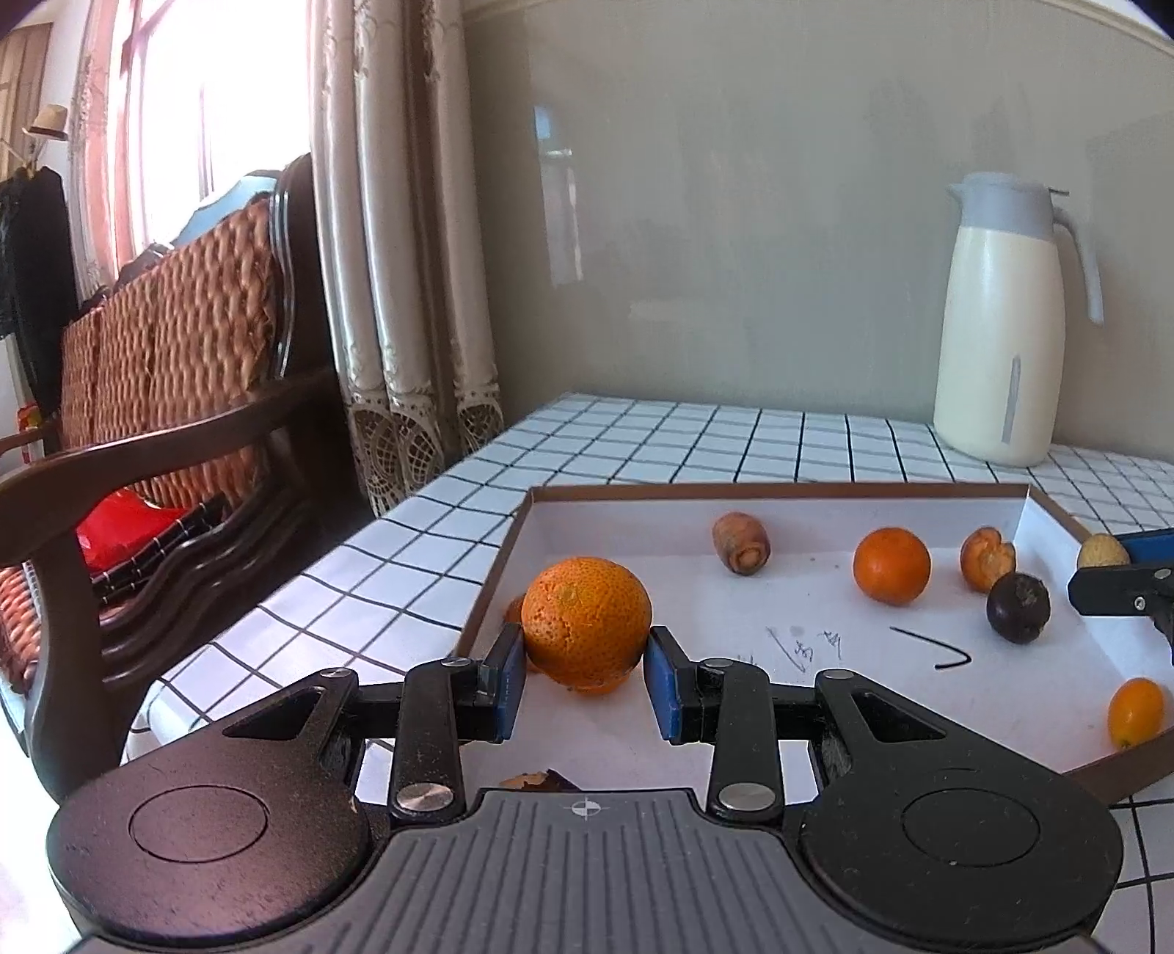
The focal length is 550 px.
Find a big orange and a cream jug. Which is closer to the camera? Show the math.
Big orange: pixel (588, 633), depth: about 13.9 cm
Cream jug: pixel (1002, 323), depth: about 35.8 cm
Depths: 13.9 < 35.8
Closer to the camera: big orange
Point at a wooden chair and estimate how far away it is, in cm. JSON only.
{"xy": [169, 412], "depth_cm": 78.5}
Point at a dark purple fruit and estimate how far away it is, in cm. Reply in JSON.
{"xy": [1018, 607], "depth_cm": 20.9}
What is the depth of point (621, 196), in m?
0.561
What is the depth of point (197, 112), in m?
0.839
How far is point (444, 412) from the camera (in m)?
0.659
